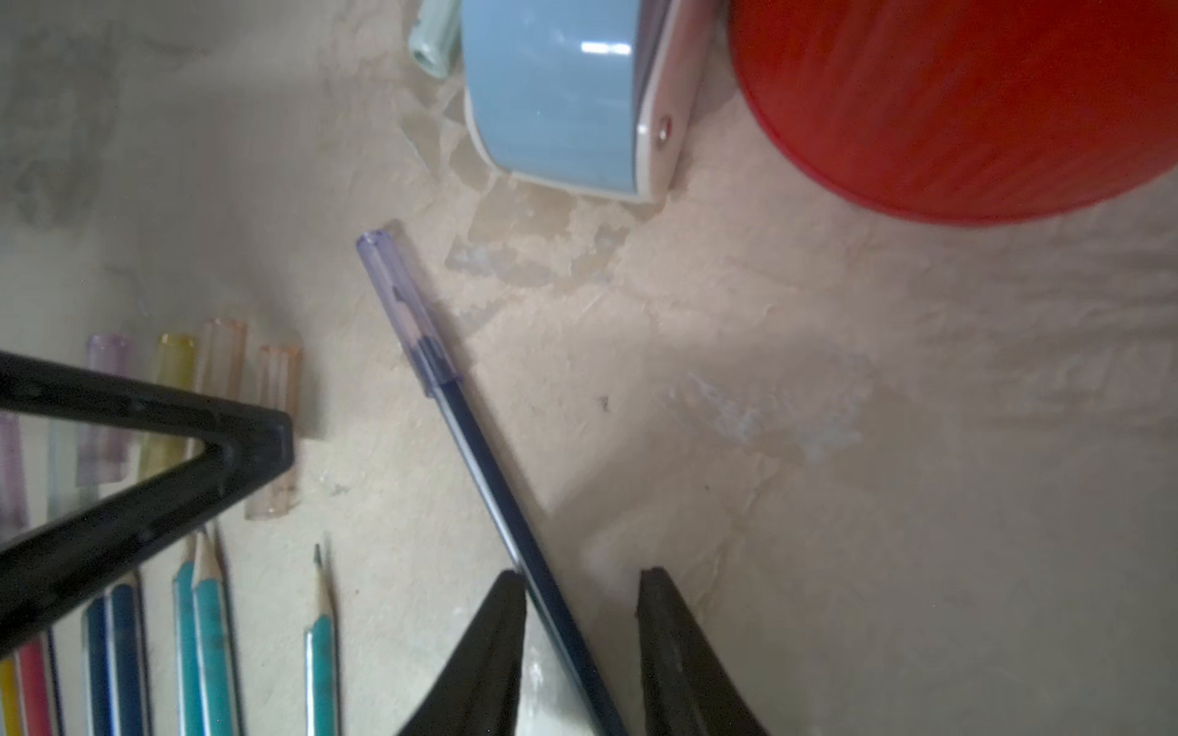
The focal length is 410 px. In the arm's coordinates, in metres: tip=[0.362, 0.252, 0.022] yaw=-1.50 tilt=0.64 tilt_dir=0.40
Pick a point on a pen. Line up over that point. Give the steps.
Pen: at (390, 277)
Going straight down, the gripper lands at: (593, 587)
Error right in the image ≈ -0.060 m
Error up in the image ≈ 0.076 m
Image right, in the arm's axes = (cos(yaw), sin(yaw)) = (cos(-1.50), sin(-1.50)) = (0.071, -0.997)
Image up, in the arm's axes = (-sin(yaw), cos(yaw)) = (0.997, 0.071)
Move = error right * image right + error up * image up = -0.060 * (0.071, -0.997) + 0.076 * (0.997, 0.071) = (0.072, 0.065) m
Target = tip + move = (0.362, 0.252) + (0.072, 0.065) = (0.434, 0.317) m
Distance to move = sqrt(0.072^2 + 0.065^2) = 0.097 m
Lined up already (within 0.02 m)? 0.097 >= 0.02, so no
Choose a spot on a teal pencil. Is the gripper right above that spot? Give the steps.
Teal pencil: at (215, 650)
Going straight down, the gripper lands at: (593, 587)
Error right in the image ≈ -0.116 m
Error up in the image ≈ -0.026 m
Image right, in the arm's axes = (cos(yaw), sin(yaw)) = (cos(-1.50), sin(-1.50)) = (0.071, -0.997)
Image up, in the arm's axes = (-sin(yaw), cos(yaw)) = (0.997, 0.071)
Move = error right * image right + error up * image up = -0.116 * (0.071, -0.997) + (-0.026) * (0.997, 0.071) = (-0.034, 0.114) m
Target = tip + move = (0.362, 0.252) + (-0.034, 0.114) = (0.328, 0.366) m
Distance to move = sqrt((-0.034)^2 + 0.114^2) = 0.119 m
Lined up (within 0.02 m)? 0.119 >= 0.02, so no
